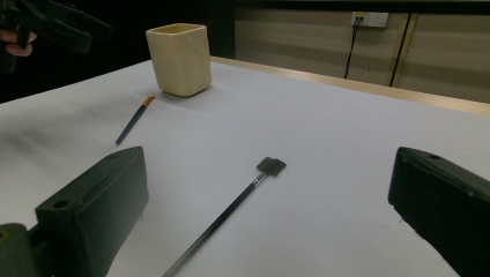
**Question:** How far should the jaws open to grab the cream square cup, in inches? Tell me briefly.
**Answer:** roughly 4.0 in

**Question:** what is distance between the cream square cup @ (179,57) and the gold ferrule @ (148,100)
(in inches) Tell me briefly.
**Answer:** Approximately 3.8 in.

**Question:** Camera distance of the gold ferrule, in inches? Tell me briefly.
**Answer:** Roughly 17.2 in from the viewpoint.

